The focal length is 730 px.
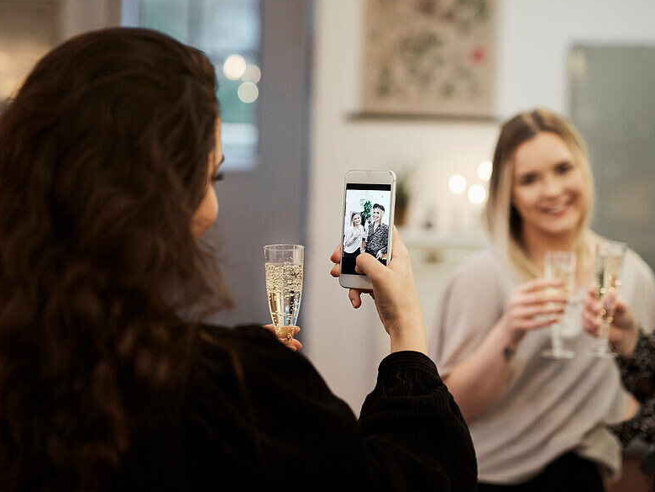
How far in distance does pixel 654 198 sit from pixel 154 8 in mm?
3830

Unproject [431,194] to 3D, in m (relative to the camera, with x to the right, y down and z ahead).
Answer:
(0.59, -0.29, 4.09)

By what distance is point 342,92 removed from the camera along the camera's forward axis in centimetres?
407

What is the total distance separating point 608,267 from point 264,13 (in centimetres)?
430

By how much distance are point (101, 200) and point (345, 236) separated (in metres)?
0.48

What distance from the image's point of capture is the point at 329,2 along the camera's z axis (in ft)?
13.3

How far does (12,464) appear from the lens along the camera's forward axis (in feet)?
2.63

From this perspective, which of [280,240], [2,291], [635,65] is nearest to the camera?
[2,291]

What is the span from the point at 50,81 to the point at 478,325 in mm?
1245

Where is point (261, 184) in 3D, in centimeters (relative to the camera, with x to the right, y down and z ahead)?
(-50, -46, 557)

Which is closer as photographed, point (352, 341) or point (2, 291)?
point (2, 291)

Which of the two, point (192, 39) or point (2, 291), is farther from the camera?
point (192, 39)

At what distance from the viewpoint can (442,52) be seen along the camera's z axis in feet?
13.4

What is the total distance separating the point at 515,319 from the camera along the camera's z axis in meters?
1.66

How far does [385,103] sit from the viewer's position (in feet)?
13.4

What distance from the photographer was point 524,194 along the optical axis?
186 cm

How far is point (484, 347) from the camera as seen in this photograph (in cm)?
173

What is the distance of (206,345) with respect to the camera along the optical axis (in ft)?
2.74

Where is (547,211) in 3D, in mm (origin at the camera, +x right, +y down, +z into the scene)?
(566, -89, 1854)

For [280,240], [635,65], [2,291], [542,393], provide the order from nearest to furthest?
[2,291] < [542,393] < [635,65] < [280,240]

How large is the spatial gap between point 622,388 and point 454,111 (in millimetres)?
2511

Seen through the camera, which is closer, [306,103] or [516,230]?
[516,230]

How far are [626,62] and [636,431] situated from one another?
116 inches
